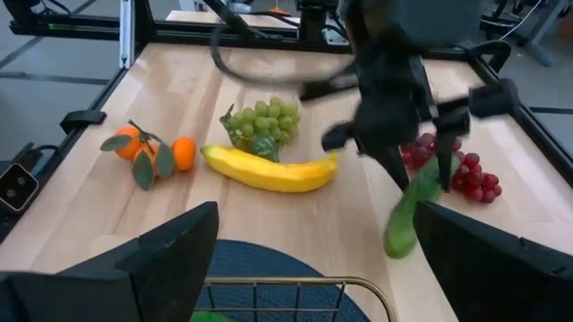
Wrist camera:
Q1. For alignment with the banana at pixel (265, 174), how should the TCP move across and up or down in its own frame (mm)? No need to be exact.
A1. 39 mm to the left / 86 mm down

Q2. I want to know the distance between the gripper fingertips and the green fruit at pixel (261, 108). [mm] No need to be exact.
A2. 312 mm

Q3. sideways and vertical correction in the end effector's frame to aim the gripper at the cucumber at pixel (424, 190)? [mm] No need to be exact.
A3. 133 mm to the right / 79 mm down

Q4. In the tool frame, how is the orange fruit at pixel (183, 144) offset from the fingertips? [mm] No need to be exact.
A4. 145 mm to the left / 54 mm down / 261 mm forward

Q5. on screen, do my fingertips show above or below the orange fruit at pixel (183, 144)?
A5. below

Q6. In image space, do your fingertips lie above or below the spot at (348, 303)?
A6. above

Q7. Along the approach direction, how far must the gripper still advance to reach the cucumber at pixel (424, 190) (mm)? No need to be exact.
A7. 178 mm

